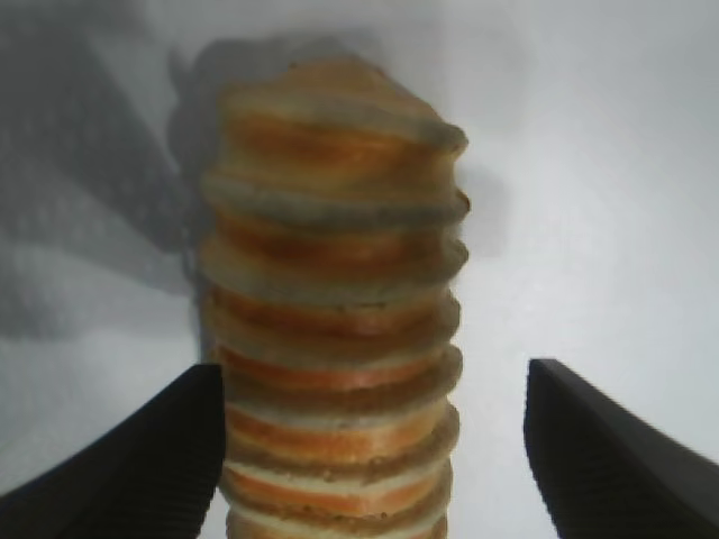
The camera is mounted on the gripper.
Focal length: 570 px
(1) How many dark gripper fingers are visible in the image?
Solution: Two fingers
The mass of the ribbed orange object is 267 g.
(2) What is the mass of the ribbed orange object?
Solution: 267 g
(3) i need the depth for the spot at pixel (249, 493)
Solution: 11.6 centimeters
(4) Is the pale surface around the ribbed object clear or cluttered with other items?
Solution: The pale surface is clear of other items.
(5) Which of these two is further from the camera: the spot at pixel (493, 446), the spot at (337, 281)?
Solution: the spot at pixel (493, 446)
(6) From the camera, how far is the spot at pixel (633, 209)?
Solution: 14.4 centimeters
(7) Hey, which is nearer the camera, the spot at pixel (139, 432) or the spot at pixel (114, 238)?
Solution: the spot at pixel (139, 432)
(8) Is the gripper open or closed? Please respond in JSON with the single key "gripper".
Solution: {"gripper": "open"}
